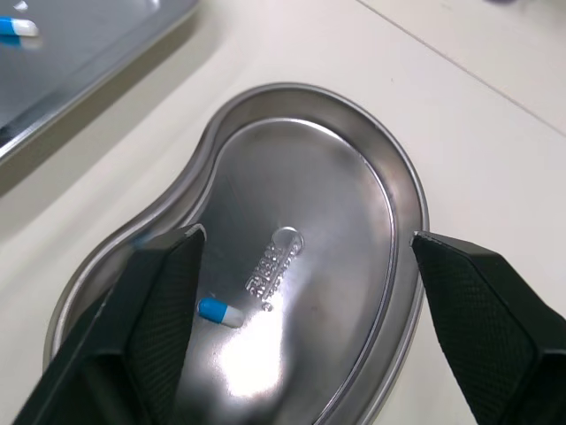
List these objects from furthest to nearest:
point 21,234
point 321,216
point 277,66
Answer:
point 277,66 → point 321,216 → point 21,234

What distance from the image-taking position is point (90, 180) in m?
0.15

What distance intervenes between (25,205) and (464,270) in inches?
6.25

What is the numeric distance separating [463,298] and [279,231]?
0.10m

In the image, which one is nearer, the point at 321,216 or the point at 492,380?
the point at 492,380

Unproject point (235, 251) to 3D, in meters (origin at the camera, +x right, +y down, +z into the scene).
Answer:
(-0.020, 0.016, 0.153)

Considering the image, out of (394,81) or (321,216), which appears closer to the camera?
(321,216)

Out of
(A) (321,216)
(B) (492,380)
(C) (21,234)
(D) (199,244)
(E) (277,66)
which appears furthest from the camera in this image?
(E) (277,66)

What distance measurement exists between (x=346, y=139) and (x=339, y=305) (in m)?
0.09

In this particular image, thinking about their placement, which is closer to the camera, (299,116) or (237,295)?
(237,295)

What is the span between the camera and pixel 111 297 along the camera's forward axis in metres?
0.06

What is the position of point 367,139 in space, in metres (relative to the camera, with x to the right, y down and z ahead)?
(0.045, -0.040, 0.180)

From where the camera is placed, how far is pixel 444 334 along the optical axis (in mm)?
84

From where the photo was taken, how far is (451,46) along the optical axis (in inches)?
10.34

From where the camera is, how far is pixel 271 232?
6.36 inches

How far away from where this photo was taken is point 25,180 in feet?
0.47

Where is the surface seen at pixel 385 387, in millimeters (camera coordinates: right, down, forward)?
(39, 65, 128)

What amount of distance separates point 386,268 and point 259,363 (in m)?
0.07

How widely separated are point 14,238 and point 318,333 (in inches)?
5.07

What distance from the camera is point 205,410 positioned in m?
0.13

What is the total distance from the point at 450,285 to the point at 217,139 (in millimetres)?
114

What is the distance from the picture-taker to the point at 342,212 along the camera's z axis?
0.17 meters

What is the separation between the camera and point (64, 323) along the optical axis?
0.11 metres
